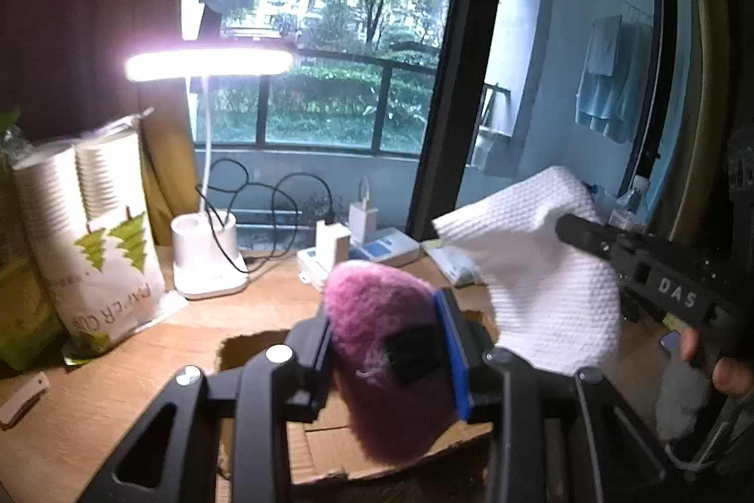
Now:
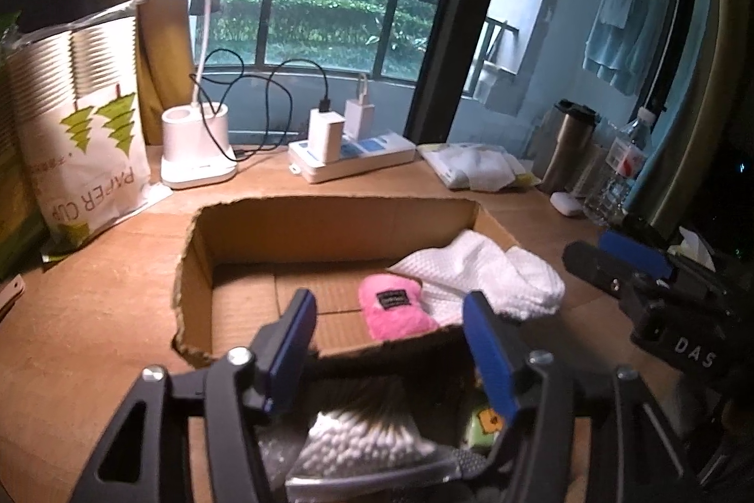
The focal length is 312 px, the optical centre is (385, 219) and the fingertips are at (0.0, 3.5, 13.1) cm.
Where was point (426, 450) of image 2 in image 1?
out of view
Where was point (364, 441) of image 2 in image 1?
out of view
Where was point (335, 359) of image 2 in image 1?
[362, 479]
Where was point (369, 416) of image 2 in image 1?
out of view
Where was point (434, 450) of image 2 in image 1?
out of view
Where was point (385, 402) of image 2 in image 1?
out of view
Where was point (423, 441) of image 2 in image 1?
out of view
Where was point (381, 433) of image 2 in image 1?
out of view
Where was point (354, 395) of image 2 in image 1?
[378, 500]
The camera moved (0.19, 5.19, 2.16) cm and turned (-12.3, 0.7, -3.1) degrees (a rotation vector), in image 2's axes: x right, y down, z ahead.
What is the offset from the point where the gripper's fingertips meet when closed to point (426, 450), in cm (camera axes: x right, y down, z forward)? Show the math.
Match in image 1: out of view, so can't triangulate
Depth by eye ≈ 12.9 cm
Right of the camera ≈ 2.2 cm
Down from the camera ≈ 12.1 cm
Offset = (right, down, depth) - fingertips = (2.2, 12.1, 12.9) - (0.0, 3.5, 13.1) = (2.2, 8.6, -0.2) cm
Between the fingers? no
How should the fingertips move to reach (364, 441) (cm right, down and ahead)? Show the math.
Match in image 1: out of view, so can't triangulate
Depth by eye ≈ 12.8 cm
Right of the camera ≈ -1.0 cm
Down from the camera ≈ 11.3 cm
Offset = (right, down, depth) - fingertips = (-1.0, 11.3, 12.8) - (0.0, 3.5, 13.1) = (-1.0, 7.8, -0.3) cm
Between the fingers? no
